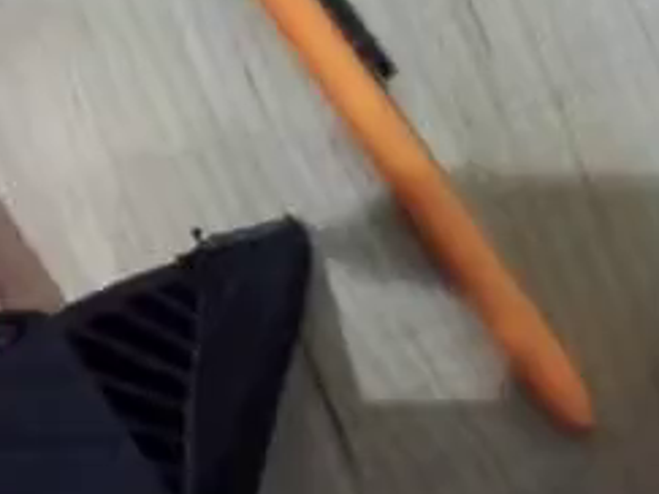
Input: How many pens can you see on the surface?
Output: I can see one pen.
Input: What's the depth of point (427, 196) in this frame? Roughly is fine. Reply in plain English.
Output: It's roughly 203 mm from the lens.
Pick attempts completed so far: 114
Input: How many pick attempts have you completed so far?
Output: 114 pick attempts
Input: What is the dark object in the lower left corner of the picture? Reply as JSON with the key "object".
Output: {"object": "gripper finger"}
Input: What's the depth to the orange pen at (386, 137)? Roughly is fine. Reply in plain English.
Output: The camera is 204 mm from the orange pen at (386, 137).
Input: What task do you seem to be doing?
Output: Reaching to pick something up
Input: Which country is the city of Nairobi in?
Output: Nairobi is in Kenya.
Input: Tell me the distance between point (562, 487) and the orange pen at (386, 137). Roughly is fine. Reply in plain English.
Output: Roughly 82 mm in a straight line.
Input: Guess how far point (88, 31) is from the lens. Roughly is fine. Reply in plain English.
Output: I'd say 223 mm.
